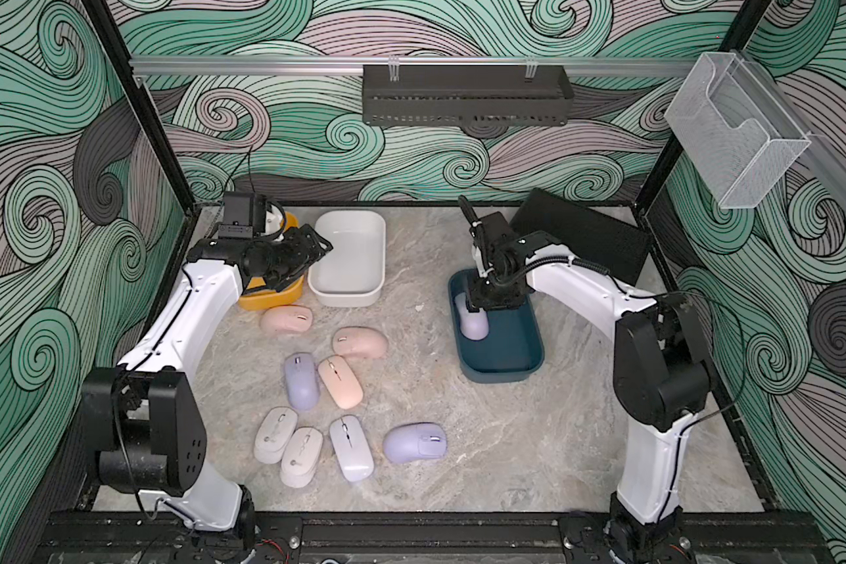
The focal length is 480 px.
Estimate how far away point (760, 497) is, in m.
0.798
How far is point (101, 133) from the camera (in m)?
0.923
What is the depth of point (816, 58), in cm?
77.4
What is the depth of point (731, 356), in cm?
96.3
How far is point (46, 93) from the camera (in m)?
0.773
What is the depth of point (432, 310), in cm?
103.6
